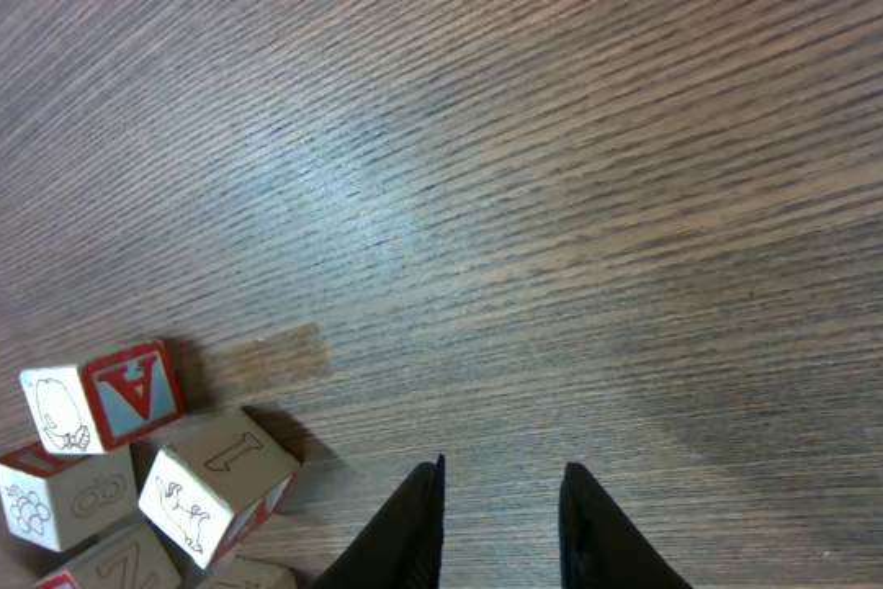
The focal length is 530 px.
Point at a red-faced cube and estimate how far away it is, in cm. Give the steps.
Position in the image: (105, 400)
Opposite edges: (94, 359), (114, 447)
Size in pixels = √((114 - 94)² + (447 - 359)²) = 90 px
Physical size ≈ 2.8 cm
Depth = focal length × physical size / size in pixels = 530 × 2.8 / 90 = 16.5 cm
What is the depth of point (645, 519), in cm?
13.7
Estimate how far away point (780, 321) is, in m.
0.12
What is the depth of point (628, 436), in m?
0.13
